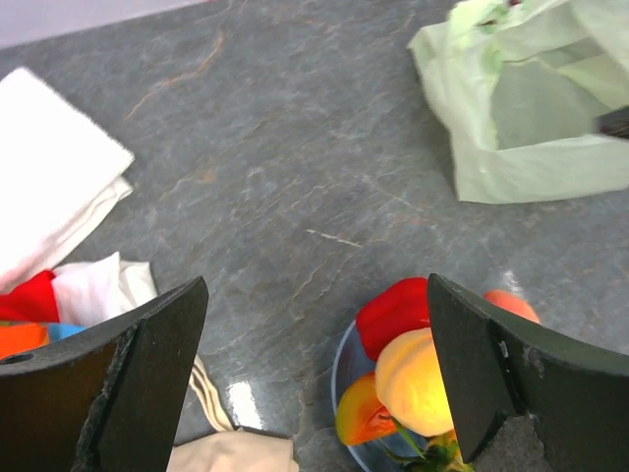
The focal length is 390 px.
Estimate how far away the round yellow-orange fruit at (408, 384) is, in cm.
28.4
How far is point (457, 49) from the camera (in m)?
0.285
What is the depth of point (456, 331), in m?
0.118
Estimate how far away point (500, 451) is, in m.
0.089
